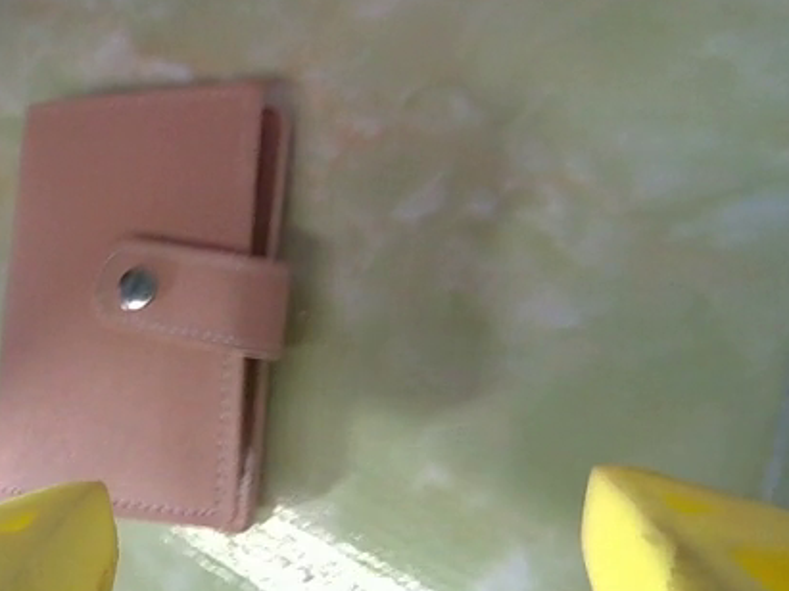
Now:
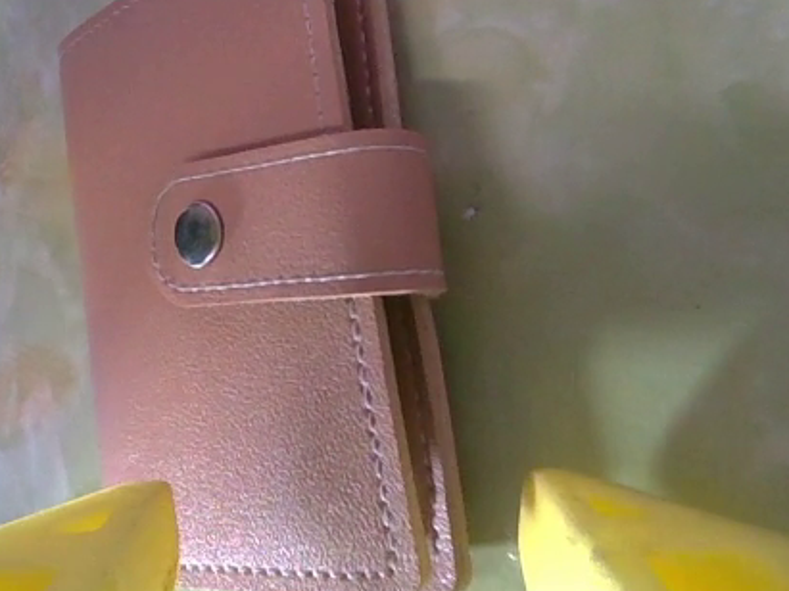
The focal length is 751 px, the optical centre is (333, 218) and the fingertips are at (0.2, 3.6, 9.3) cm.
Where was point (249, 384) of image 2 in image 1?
[142, 388]
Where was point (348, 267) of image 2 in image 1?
[232, 336]
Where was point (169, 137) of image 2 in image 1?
[122, 214]
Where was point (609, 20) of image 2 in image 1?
[403, 234]
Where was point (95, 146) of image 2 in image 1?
[50, 195]
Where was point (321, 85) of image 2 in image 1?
[239, 220]
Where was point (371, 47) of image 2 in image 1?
[272, 201]
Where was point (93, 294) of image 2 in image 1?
[16, 296]
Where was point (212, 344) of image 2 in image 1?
[120, 357]
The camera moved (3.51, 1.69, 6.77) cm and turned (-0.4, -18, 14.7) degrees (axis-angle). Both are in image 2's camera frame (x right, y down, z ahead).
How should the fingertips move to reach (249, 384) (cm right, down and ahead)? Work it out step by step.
In image 1: (142, 388)
Lens distortion: small
With the camera's turn undone = (142, 388) rotated by (0.4, 18, -14.7) degrees = (427, 391)
Shift in x = 427 − 249 = 178 px
Pixels from centre = 427 − 333 = 94 px
Depth = (focal length × move right − pixels from centre × move ahead) / shift = (751 × 3.51 − 94 × 6.77) / 178 = (2636.01 − 636.38) / 178 = 1999.63 / 178 = 11.2 cm
Right of the camera = (x − centre x) × depth / focal length = (249 − 333) × 11.2 / 751 = -1.3 cm
Down from the camera = (y − centre y) × depth / focal length = (384 − 218) × 11.2 / 751 = 2.5 cm
From the fingertips = (right, down, depth) − fingertips = (-1.3, 2.5, 11.2) − (0.2, 3.6, 9.3) = (-1.5, -1.1, 1.9) cm
If I closed now, would that point be between the fingertips? no
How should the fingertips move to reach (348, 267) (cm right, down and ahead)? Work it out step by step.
In image 1: (232, 336)
Lens distortion: small
With the camera's turn undone = (232, 336) rotated by (0.4, 18, -14.7) degrees = (501, 324)
Shift in x = 501 − 348 = 153 px
Pixels from centre = 501 − 333 = 168 px
Depth = (focal length × move right − pixels from centre × move ahead) / shift = (751 × 3.51 − 168 × 6.77) / 153 = (2636.01 − 1137.36) / 153 = 1498.65 / 153 = 9.8 cm
Right of the camera = (x − centre x) × depth / focal length = (348 − 333) × 9.8 / 751 = 0.2 cm
Down from the camera = (y − centre y) × depth / focal length = (267 − 218) × 9.8 / 751 = 0.6 cm
From the fingertips = (right, down, depth) − fingertips = (0.2, 0.6, 9.8) − (0.2, 3.6, 9.3) = (0.0, -3.0, 0.5) cm
If I closed now, would that point be between the fingertips? no
